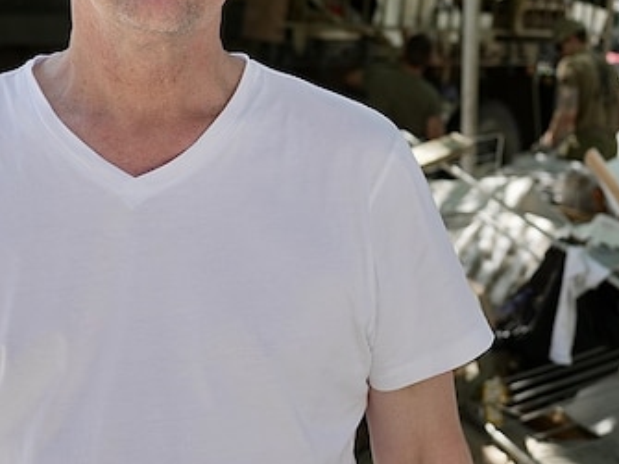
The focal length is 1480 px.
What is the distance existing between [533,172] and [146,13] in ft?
18.2

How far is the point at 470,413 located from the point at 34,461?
9.62 feet

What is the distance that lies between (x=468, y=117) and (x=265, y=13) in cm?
271

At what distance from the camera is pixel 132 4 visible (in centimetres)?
174

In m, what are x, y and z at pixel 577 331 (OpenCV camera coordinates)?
(0.92, 0.34, 5.04)

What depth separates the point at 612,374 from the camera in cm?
503

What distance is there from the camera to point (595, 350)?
16.5 ft

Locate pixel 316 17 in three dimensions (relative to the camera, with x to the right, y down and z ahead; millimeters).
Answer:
(48, -1373, 9501)

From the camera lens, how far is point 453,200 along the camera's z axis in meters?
5.63

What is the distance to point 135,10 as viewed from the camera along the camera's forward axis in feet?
5.72

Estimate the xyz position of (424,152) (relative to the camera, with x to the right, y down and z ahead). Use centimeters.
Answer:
(42, -29, 547)

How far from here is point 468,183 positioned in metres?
5.72

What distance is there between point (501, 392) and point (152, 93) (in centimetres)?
317

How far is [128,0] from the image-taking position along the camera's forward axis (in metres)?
1.74

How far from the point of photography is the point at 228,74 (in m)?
1.85

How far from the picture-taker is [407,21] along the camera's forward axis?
411 inches
